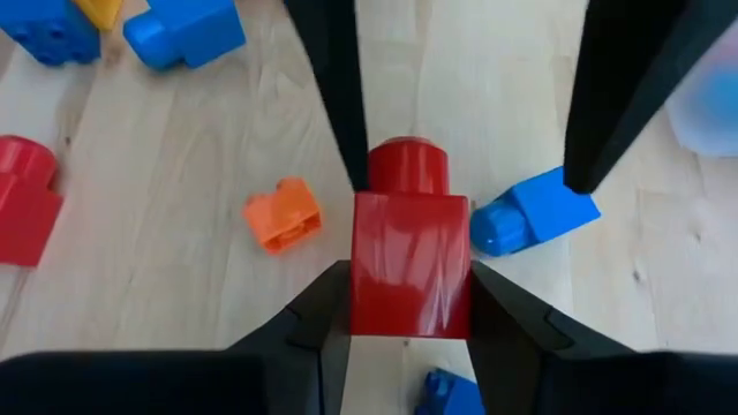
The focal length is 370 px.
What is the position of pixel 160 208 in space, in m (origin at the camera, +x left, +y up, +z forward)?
(0.111, 0.000, 0.197)

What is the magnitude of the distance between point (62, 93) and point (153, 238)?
10.4 cm

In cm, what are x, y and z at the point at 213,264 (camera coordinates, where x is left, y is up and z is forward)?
(8.0, -2.9, 19.1)

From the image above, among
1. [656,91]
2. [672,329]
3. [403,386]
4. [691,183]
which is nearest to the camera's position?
[656,91]

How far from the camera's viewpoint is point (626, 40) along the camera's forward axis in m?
0.09

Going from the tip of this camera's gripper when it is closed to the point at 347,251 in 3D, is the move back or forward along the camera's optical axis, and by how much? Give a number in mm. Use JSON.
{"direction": "forward", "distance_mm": 91}

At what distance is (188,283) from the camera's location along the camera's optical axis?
0.615 feet

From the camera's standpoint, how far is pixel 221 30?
21.1 cm

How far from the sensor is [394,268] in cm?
9.4

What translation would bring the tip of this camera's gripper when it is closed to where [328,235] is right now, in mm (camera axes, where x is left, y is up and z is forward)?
(33, 4, 92)

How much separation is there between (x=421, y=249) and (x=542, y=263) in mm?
141

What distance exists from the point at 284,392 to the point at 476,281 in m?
0.06

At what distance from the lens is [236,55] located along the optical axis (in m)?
0.23

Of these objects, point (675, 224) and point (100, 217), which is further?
point (675, 224)

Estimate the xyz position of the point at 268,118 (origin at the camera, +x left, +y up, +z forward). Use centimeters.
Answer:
(6.0, 5.3, 21.8)

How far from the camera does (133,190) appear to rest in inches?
7.80

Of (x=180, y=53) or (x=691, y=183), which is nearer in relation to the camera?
(x=180, y=53)

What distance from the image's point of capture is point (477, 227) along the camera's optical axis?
0.634 feet

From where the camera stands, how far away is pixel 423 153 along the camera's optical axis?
108 mm

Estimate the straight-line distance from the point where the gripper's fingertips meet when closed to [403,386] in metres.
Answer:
0.10

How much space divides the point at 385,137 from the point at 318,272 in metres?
0.09

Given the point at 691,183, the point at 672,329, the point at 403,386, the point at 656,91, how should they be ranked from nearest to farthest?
the point at 656,91 < the point at 403,386 < the point at 672,329 < the point at 691,183

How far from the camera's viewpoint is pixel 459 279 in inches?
3.70

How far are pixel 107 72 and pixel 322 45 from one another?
7.98 inches

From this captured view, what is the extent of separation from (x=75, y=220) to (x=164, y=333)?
0.250 feet

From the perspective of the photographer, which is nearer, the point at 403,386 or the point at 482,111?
the point at 403,386

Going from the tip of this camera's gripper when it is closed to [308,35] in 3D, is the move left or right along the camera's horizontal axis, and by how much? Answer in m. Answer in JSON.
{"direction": "left", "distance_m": 0.024}
